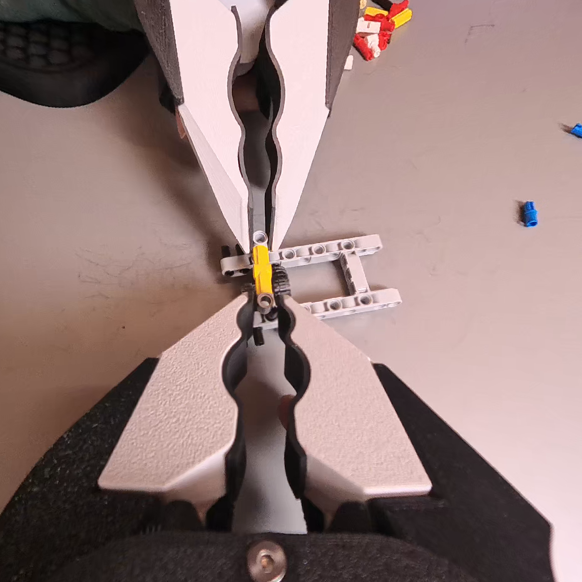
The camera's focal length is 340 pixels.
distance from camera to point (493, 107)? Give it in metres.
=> 0.242m
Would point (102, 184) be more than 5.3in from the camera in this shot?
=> yes
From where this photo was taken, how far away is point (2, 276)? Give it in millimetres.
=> 190mm
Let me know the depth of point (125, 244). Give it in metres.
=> 0.199m
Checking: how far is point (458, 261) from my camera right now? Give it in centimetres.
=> 19.3cm
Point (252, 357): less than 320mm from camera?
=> yes
